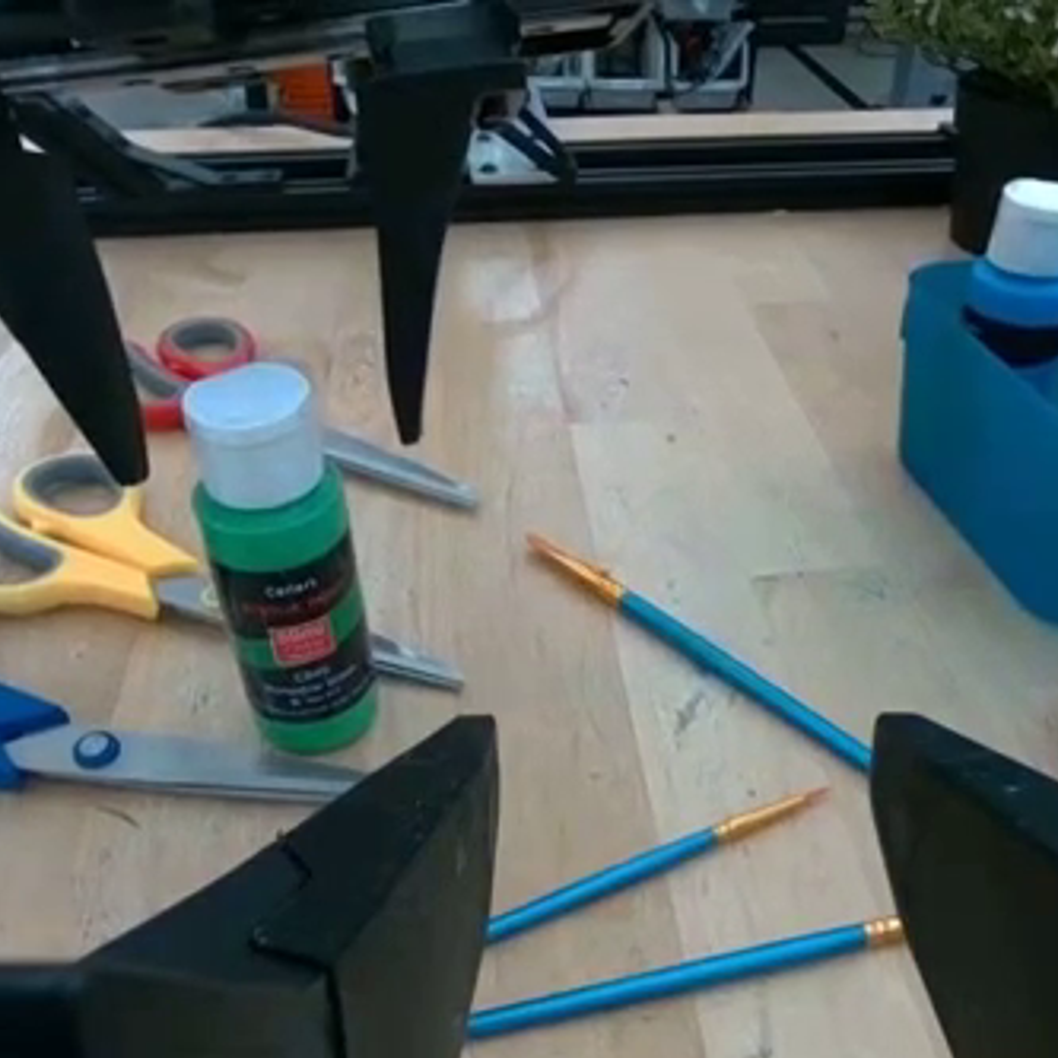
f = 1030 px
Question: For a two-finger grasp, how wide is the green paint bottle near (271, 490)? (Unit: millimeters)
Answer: 31 millimeters.

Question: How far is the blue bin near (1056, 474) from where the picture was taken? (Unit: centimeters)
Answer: 28 centimeters.

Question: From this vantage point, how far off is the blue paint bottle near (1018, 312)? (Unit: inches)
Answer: 13 inches.

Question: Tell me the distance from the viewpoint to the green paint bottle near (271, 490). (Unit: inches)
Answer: 9 inches.

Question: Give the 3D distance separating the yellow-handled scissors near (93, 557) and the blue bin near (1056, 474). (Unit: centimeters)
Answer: 28 centimeters.

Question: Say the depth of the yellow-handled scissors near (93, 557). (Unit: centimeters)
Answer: 32 centimeters.

